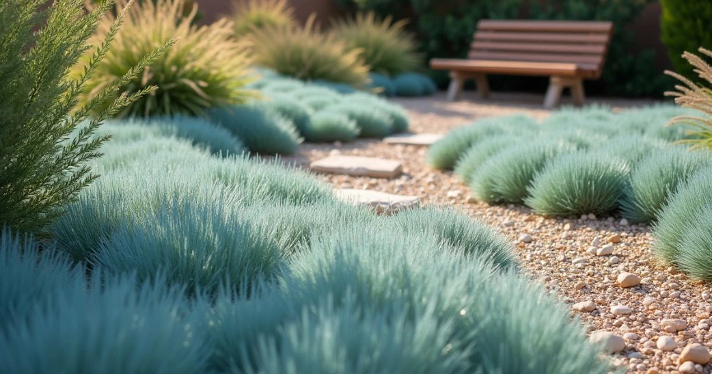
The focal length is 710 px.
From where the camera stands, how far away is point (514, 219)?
3487mm

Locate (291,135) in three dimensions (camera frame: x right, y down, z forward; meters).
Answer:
(-0.46, -0.37, 5.10)

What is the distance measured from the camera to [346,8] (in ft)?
41.9

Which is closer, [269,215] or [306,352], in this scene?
[306,352]

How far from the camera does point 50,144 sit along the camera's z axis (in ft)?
7.36

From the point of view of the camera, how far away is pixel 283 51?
8.57 m

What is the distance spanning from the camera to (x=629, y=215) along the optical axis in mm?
3332

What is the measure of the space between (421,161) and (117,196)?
9.37 feet

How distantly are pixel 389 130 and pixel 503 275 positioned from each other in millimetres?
4477

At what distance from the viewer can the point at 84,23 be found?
7.46 ft

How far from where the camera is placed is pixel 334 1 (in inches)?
497

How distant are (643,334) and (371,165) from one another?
2.61 meters

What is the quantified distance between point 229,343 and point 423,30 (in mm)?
10559

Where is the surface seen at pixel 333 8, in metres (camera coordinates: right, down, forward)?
(-0.41, -3.20, 12.79)

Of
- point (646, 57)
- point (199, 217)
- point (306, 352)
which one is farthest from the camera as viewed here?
point (646, 57)

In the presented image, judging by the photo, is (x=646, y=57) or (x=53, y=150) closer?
(x=53, y=150)

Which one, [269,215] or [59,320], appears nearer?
[59,320]

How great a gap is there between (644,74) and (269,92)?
18.2ft

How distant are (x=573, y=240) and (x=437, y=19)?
346 inches

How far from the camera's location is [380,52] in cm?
1038

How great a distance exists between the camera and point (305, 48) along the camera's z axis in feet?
27.9

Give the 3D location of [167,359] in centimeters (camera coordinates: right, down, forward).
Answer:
(-36, 33, 135)

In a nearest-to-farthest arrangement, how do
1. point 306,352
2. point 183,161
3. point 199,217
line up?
point 306,352 → point 199,217 → point 183,161
